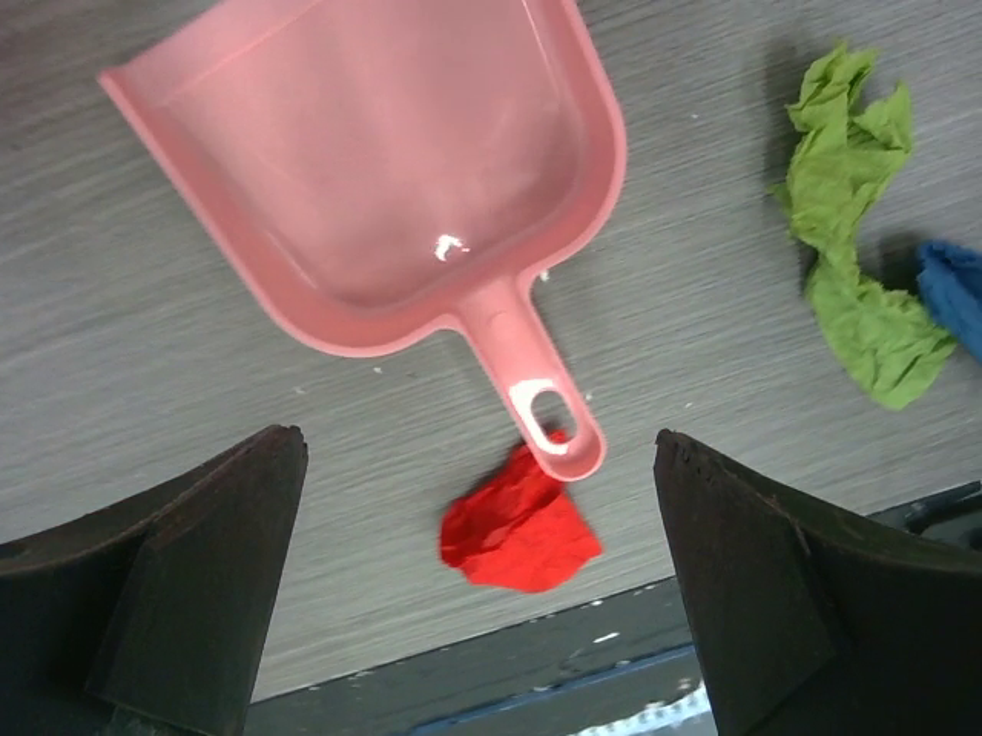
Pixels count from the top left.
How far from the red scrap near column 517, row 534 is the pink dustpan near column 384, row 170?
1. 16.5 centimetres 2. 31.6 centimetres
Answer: 1. 16.5 centimetres
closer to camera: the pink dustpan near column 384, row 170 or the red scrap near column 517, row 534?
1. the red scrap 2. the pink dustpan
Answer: 2. the pink dustpan
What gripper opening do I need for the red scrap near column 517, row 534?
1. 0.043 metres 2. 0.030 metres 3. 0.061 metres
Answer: 3. 0.061 metres
